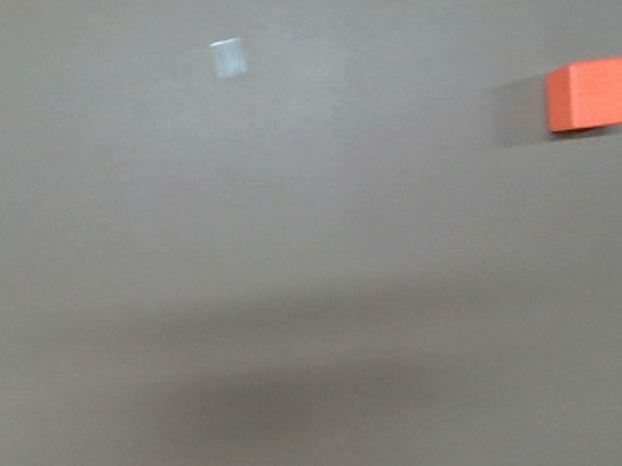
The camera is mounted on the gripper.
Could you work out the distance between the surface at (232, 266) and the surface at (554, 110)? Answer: 11.5 inches
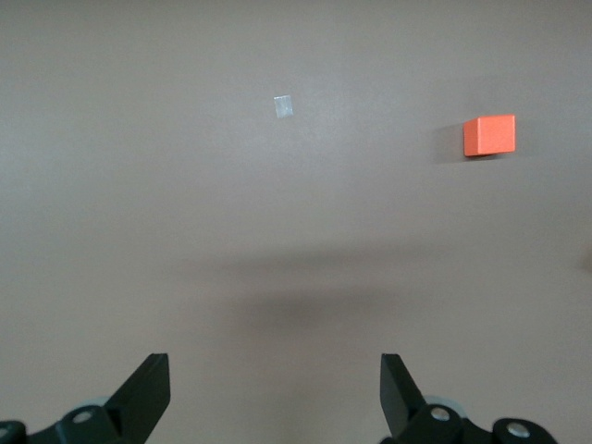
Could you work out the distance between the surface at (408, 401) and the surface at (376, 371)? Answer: 19.4 inches
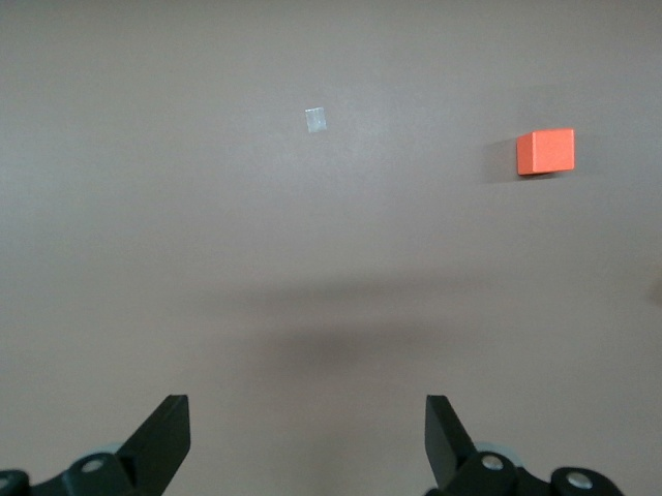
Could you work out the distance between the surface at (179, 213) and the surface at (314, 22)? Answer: 12.0 inches
